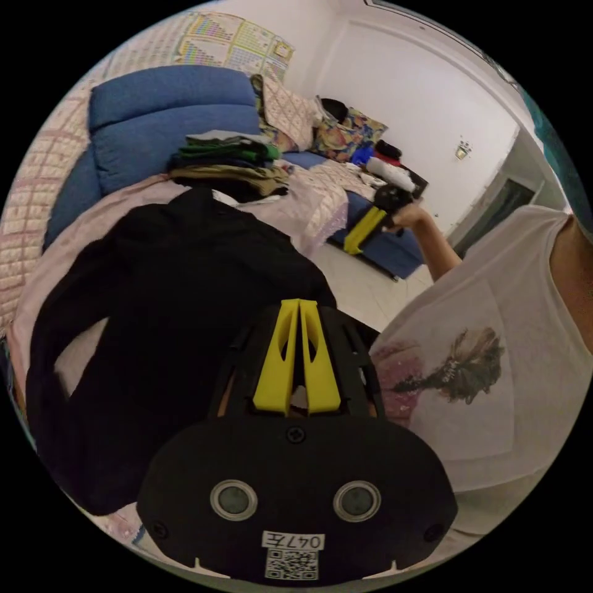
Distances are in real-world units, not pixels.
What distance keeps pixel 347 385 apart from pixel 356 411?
0.038 feet

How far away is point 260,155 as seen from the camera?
440 millimetres

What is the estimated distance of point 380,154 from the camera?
1.569 metres

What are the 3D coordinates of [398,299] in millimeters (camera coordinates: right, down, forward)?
(913, -28, 1457)

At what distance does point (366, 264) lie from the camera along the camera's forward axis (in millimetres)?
1575

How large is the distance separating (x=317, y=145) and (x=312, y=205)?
1682 mm

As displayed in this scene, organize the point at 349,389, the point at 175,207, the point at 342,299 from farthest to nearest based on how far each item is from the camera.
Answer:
the point at 342,299
the point at 175,207
the point at 349,389

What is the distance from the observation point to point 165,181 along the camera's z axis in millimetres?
482

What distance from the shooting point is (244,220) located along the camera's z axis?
40.4 cm

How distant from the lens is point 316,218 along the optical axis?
66.0 centimetres

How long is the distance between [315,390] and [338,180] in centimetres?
143.0

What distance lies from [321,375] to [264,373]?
0.025m

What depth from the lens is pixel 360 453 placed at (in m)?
0.041

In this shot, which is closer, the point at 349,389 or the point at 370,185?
the point at 349,389

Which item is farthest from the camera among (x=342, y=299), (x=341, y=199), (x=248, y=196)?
(x=342, y=299)

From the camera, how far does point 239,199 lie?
0.496 metres

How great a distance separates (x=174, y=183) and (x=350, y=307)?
1.271 metres

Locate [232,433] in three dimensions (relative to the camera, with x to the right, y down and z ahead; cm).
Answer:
(-2.2, 4.4, 4.6)

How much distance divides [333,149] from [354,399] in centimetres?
234.4

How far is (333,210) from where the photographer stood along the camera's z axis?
819mm

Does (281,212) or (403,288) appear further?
(403,288)

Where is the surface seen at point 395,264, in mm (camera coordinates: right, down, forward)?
(865, -341, 1423)

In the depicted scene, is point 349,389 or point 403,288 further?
point 403,288
